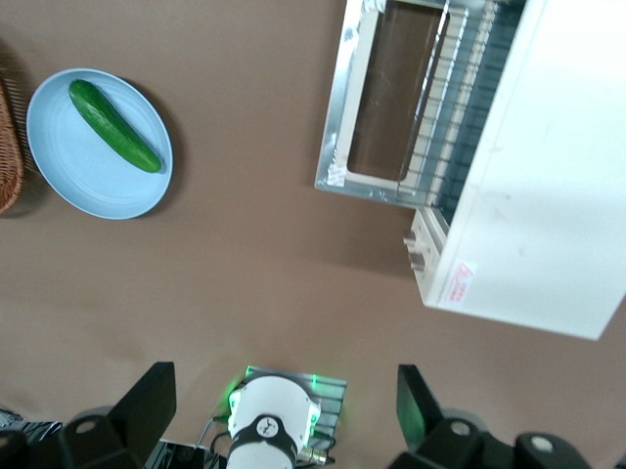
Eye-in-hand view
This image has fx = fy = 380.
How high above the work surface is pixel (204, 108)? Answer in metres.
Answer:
0.000 metres.
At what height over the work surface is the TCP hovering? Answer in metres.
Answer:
0.450 metres.
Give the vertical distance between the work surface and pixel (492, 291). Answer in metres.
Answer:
0.205 metres.
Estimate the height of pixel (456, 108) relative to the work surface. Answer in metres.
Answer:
0.041 metres.
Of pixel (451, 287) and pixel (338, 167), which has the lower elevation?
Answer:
Pixel (338, 167).
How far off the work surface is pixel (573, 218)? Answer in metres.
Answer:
0.207 metres.
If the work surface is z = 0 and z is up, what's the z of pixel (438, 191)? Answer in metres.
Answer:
0.043 metres.
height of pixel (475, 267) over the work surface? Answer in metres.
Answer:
0.205 metres.
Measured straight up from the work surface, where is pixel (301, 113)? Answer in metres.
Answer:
0.000 metres.
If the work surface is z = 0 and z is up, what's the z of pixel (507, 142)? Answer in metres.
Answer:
0.206 metres.
